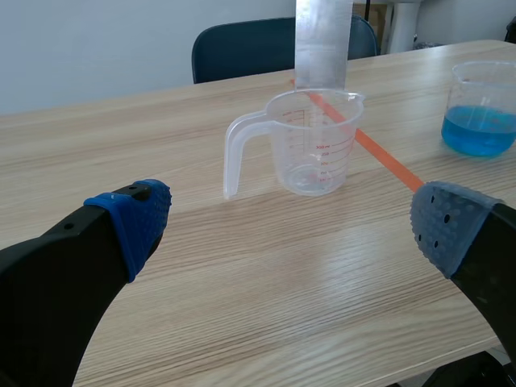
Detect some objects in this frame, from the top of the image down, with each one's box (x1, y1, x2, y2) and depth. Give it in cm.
1. dark blue chair: [192, 15, 379, 84], 71.8 cm
2. beaker with blue liquid: [442, 61, 516, 156], 34.7 cm
3. clear plastic measuring cup: [224, 89, 364, 198], 27.7 cm
4. orange tape strip: [310, 94, 424, 192], 35.1 cm

